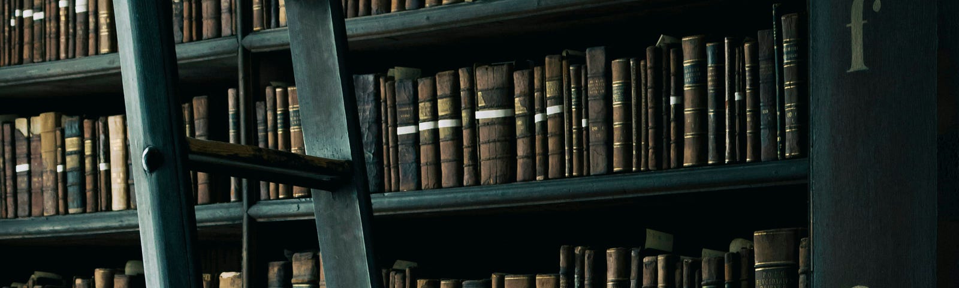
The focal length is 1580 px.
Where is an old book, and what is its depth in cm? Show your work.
Position in the image: (794, 84)
Edges: (792, 14), (794, 158)
Apparent span = sqrt((794 - 792)^2 + (158 - 14)^2) = 144 px
Actual span: about 24.7 cm
Distance from the camera = focal length * actual span / apparent span = 1580 * 24.7 / 144 = 271.0 cm
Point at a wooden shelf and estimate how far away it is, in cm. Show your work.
Position in the image: (563, 190)
Edges: (249, 213), (805, 171)
Apparent span = sqrt((805 - 249)^2 + (213 - 171)^2) = 558 px
Actual span: about 102.0 cm
Distance from the camera = focal length * actual span / apparent span = 1580 * 102.0 / 558 = 288.8 cm
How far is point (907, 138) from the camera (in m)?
2.331
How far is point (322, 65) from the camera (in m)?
2.111
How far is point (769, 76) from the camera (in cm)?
275.0
